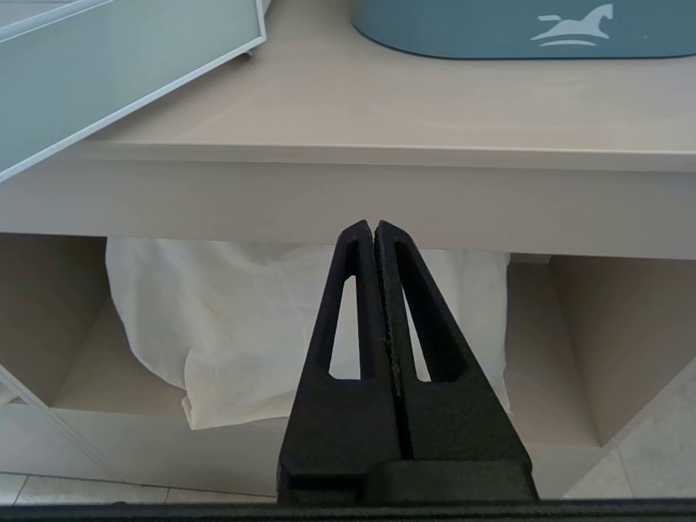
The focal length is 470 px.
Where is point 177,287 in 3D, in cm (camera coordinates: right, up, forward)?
(-21.7, -3.3, 59.5)

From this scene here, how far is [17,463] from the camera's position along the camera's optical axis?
3.132 ft

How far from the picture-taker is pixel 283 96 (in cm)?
34.5

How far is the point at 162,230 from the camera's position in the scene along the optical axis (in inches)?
15.07

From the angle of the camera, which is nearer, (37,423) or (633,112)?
(633,112)

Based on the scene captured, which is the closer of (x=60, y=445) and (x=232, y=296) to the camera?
(x=232, y=296)

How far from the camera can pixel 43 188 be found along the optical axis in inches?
13.78

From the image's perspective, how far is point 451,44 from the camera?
1.211 ft

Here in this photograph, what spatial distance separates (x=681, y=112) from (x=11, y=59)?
1.335ft

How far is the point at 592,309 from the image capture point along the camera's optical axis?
70.9 cm

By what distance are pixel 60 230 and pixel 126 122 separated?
5.12 inches

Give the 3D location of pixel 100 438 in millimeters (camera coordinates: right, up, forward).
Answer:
(-424, -305, 791)

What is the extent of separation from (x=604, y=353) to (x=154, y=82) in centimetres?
65.8

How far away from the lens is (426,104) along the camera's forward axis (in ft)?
1.102

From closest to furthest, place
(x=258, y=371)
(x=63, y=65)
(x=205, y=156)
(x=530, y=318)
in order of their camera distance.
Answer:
(x=63, y=65) → (x=205, y=156) → (x=258, y=371) → (x=530, y=318)

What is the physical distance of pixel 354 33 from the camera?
413 millimetres

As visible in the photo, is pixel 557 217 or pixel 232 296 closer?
pixel 557 217

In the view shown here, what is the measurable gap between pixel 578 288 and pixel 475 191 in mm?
519

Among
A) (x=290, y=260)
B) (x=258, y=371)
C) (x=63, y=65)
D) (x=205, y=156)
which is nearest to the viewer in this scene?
(x=63, y=65)

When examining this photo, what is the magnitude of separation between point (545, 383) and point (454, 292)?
299 millimetres

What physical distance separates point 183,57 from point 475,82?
0.692 ft

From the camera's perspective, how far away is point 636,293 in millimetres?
599

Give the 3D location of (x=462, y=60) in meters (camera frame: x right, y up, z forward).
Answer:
(0.092, 0.160, 0.377)
